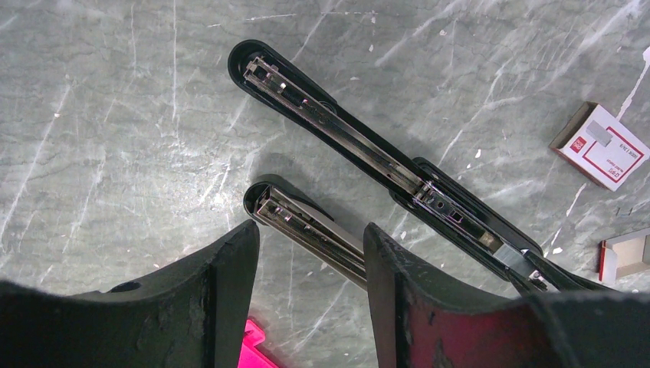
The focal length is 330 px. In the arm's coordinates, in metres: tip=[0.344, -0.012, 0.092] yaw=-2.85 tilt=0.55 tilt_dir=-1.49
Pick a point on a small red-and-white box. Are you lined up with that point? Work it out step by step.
Small red-and-white box: pixel (594, 143)
Going straight down, the gripper lands at: (300, 168)
Offset right in the image ≈ 0.213 m
Offset up in the image ≈ 0.017 m
Image right, in the arm's axes = (cos(yaw), sin(yaw)) = (cos(-2.85), sin(-2.85)) = (-0.958, -0.287)
Image up, in the arm's axes = (-sin(yaw), cos(yaw)) = (0.287, -0.958)
Move = offset right × image right + offset up × image up = 0.213 × (-0.958, -0.287) + 0.017 × (0.287, -0.958) = (-0.199, -0.077) m
Target = tip + move = (0.344, -0.012) + (-0.199, -0.077) = (0.145, -0.089) m
Length of the move = √((-0.199)² + (-0.077)²) = 0.213 m
Lined up (within 0.02 m)? 0.213 ≥ 0.02, so no
